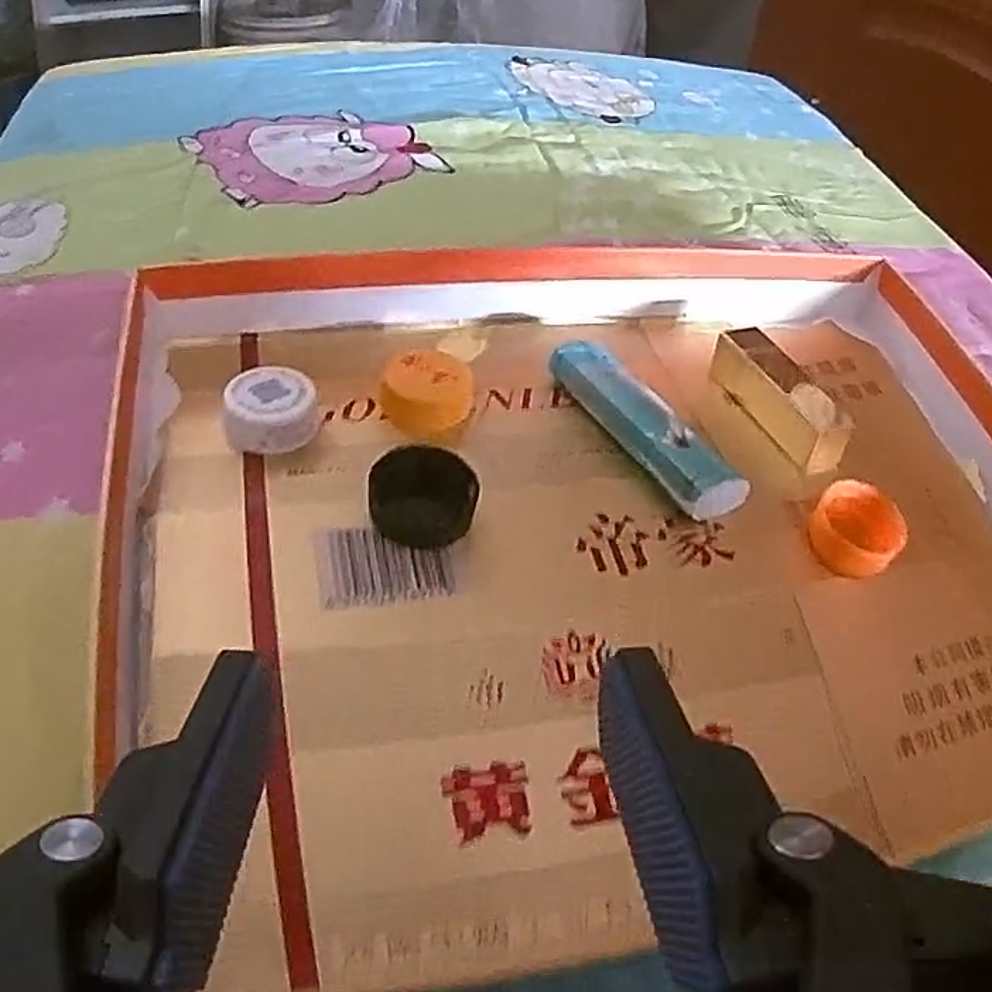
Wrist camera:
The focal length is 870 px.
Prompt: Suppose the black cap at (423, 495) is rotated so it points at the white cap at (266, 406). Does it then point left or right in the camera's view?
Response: left

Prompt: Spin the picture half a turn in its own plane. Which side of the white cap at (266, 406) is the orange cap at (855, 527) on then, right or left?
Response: left

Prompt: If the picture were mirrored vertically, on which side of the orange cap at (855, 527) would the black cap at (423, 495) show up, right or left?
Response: left

